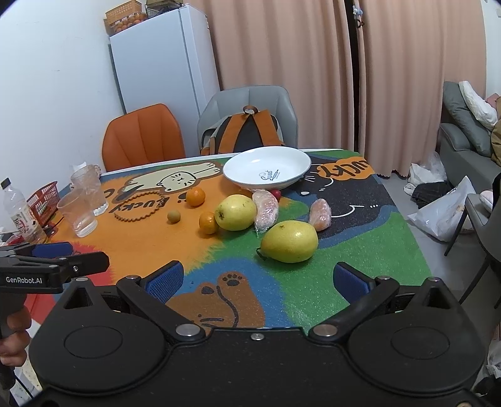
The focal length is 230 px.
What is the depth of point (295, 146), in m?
0.948
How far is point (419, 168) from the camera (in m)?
1.644
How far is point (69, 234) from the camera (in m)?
0.471
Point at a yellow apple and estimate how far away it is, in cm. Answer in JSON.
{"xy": [235, 212], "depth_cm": 37.5}
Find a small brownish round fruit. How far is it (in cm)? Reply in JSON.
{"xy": [174, 216], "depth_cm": 44.9}
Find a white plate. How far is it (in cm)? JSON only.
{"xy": [250, 166], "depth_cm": 59.0}
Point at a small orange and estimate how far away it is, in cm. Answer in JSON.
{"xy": [208, 223], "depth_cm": 39.6}
